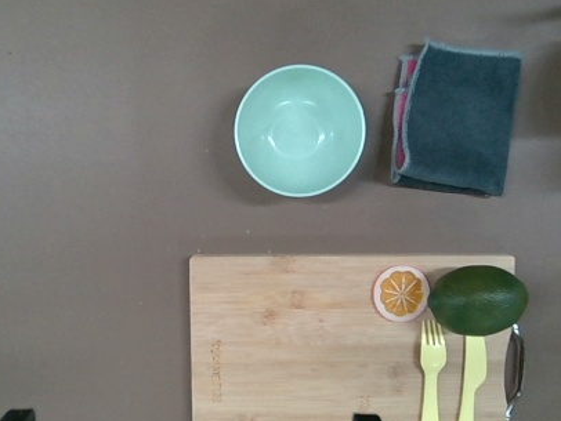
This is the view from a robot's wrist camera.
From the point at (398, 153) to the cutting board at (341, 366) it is 22.3cm.
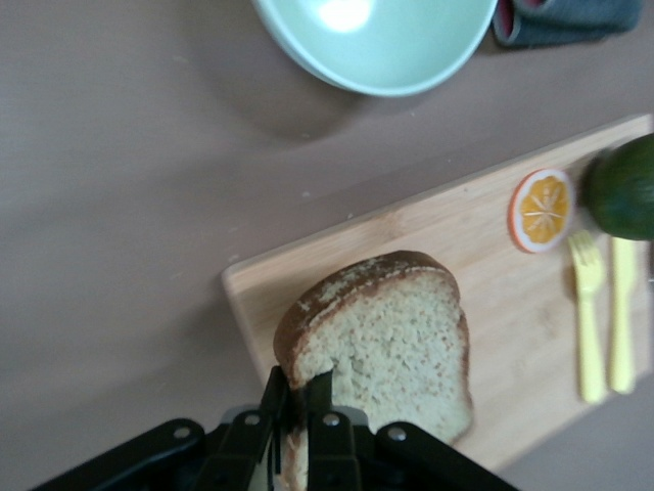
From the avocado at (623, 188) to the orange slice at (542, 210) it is 4.7cm.
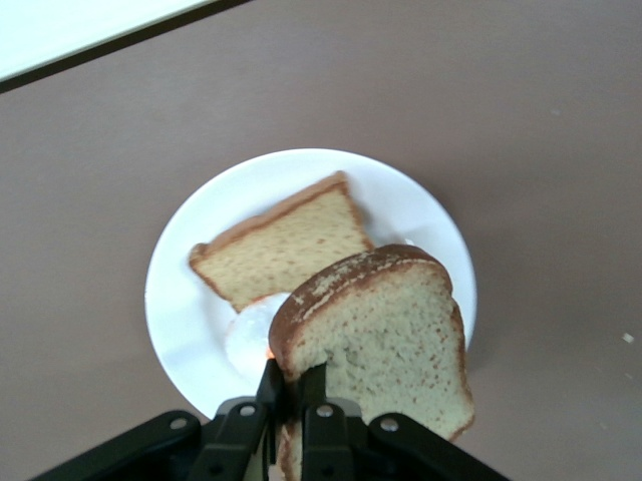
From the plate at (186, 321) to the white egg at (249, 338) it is 4.8cm.
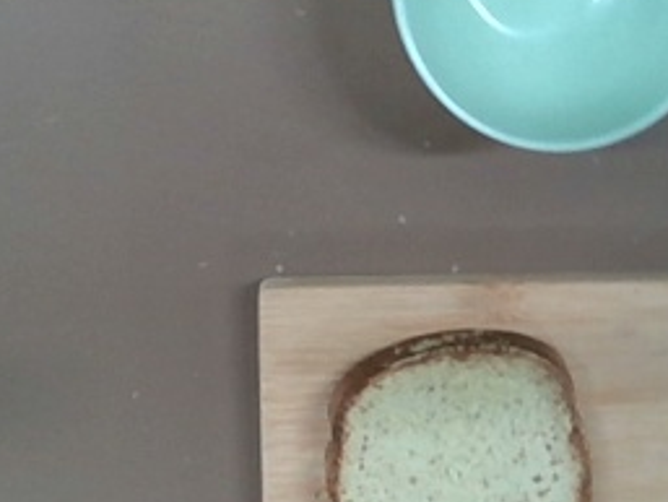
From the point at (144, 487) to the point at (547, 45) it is 25.4cm.
